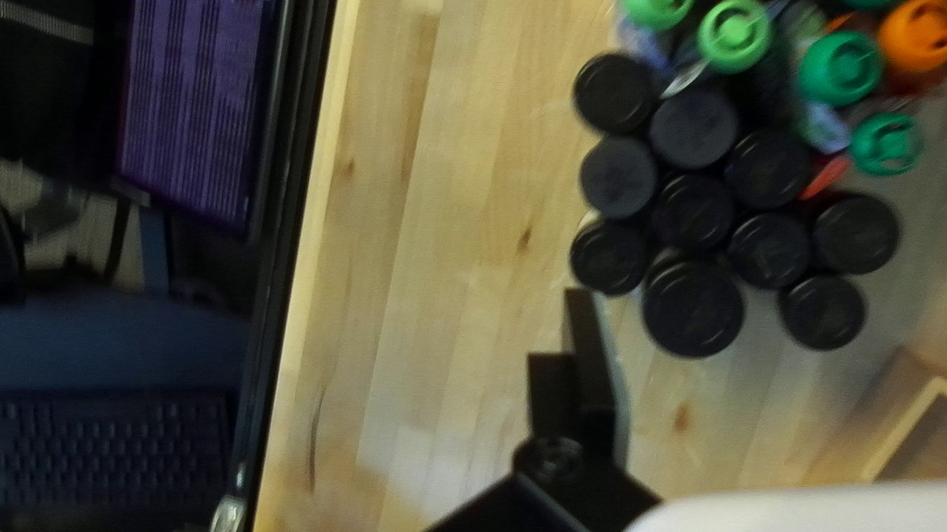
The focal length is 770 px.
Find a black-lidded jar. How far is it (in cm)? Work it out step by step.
Location: (696, 214)
Edges: (656, 202), (734, 223)
Size in the image = sqrt((734 - 656)**2 + (223 - 202)**2) = 81 px
Actual size ~ 4.4 cm
Distance from the camera = focal length * actual size / size in the image = 770 * 4.4 / 81 = 41.8 cm
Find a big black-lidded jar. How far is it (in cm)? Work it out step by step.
Location: (693, 306)
Edges: (641, 308), (745, 308)
Size in the image = 745 - 641 = 104 px
Actual size ~ 5.5 cm
Distance from the camera = focal length * actual size / size in the image = 770 * 5.5 / 104 = 40.7 cm
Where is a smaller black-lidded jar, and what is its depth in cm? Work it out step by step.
Location: (822, 312)
Edges: (786, 330), (862, 295)
Size in the image = sqrt((862 - 786)**2 + (330 - 295)**2) = 84 px
Actual size ~ 4.4 cm
Distance from the camera = focal length * actual size / size in the image = 770 * 4.4 / 84 = 40.3 cm
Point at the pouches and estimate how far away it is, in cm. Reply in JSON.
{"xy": [841, 69], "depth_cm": 35.1}
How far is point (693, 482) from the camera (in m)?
0.574
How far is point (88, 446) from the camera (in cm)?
86.3
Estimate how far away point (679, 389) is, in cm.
55.8
